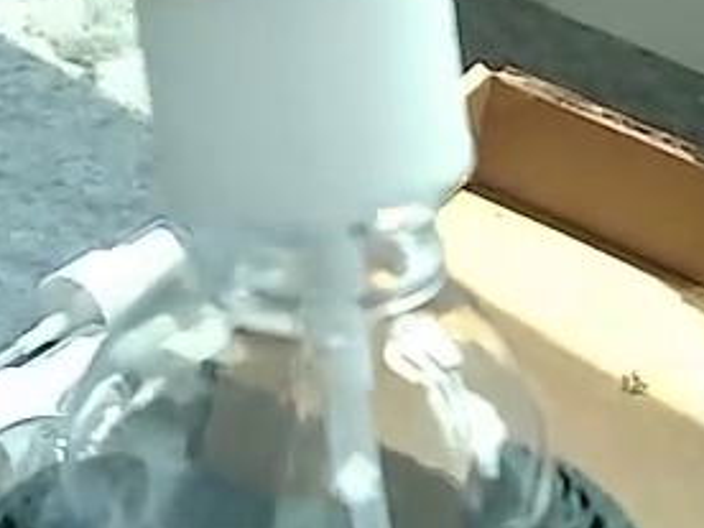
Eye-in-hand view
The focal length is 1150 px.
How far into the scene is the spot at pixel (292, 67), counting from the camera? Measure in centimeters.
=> 8.4 centimetres
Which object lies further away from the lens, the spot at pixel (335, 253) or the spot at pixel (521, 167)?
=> the spot at pixel (521, 167)
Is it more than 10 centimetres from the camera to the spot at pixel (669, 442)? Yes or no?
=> yes
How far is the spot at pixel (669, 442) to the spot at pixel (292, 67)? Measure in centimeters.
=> 23.9 centimetres
